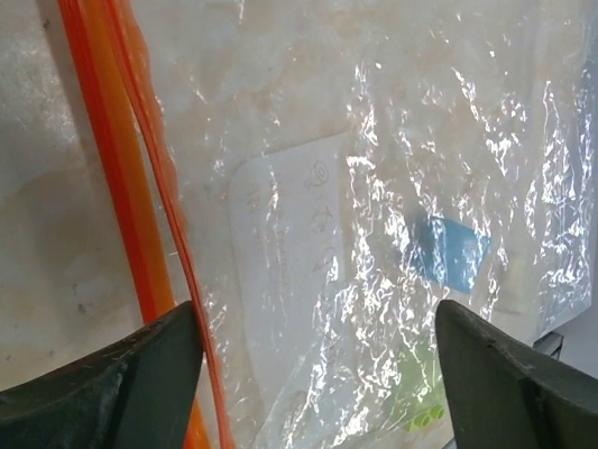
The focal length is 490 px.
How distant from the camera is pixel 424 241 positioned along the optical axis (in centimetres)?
26.2

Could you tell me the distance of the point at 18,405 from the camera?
7.4cm

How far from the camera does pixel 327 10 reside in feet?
0.587

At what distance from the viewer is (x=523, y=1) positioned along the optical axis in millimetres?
263

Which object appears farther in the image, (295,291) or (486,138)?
(486,138)

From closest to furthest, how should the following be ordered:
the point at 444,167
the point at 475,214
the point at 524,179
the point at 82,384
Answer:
the point at 82,384
the point at 444,167
the point at 475,214
the point at 524,179

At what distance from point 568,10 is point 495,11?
9.0 cm

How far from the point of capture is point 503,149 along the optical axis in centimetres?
29.3

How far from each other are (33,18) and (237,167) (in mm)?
72

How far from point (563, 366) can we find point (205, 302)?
122 millimetres

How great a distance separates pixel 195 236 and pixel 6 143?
0.202 ft

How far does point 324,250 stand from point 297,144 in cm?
5.0

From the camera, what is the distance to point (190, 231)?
166mm

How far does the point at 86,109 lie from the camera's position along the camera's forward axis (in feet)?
0.445

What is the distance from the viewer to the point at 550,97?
31.4 cm

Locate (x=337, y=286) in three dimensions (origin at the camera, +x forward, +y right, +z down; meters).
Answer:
(0.223, 0.018, 0.029)

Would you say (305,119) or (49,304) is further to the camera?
(305,119)

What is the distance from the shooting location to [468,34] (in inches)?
9.41

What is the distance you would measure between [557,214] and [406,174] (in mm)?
207

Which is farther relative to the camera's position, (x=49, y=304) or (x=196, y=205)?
(x=196, y=205)

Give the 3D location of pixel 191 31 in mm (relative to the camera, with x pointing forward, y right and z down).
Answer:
(149, -32, -57)

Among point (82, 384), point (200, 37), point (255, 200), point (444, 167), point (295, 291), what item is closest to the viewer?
point (82, 384)

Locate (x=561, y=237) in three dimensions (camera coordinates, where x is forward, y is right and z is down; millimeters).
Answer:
(389, 220, 11)
